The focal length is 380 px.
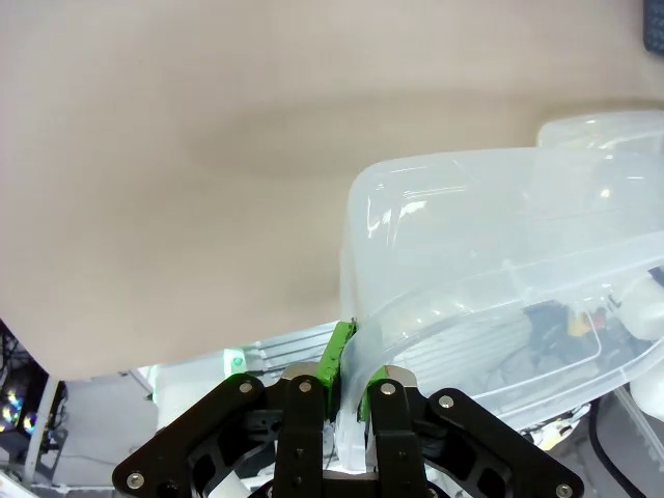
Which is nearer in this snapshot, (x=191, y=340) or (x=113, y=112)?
(x=113, y=112)

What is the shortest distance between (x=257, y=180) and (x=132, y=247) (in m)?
0.149

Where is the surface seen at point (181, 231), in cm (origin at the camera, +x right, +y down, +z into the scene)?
(-14.7, -2.2, 34.8)

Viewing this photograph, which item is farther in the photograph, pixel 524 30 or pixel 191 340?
pixel 191 340

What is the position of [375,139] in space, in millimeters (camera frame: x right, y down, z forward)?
(39, -105, 332)

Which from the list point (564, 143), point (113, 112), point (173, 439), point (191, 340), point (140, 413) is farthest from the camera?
point (140, 413)

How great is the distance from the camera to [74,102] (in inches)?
9.95

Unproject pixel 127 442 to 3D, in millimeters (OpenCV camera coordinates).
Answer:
(-1263, 1159, 1878)

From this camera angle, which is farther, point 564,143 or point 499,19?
point 564,143

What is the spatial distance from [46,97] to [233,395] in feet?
1.041

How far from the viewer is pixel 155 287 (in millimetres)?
378

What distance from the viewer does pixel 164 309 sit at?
1.305ft

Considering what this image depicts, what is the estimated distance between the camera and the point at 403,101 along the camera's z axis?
315mm

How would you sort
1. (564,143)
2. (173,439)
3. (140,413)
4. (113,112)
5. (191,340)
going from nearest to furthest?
(173,439) < (113,112) < (564,143) < (191,340) < (140,413)

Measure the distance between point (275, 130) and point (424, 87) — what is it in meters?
0.139

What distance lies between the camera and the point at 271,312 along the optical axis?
428mm

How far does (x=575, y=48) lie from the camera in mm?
301

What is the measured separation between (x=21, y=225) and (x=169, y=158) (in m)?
0.193

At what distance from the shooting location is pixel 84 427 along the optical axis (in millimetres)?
1737

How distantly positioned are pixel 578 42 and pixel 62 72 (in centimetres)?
50.5

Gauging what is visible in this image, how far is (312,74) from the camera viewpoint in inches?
11.32

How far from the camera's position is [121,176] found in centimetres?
30.2

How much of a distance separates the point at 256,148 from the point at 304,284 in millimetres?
163
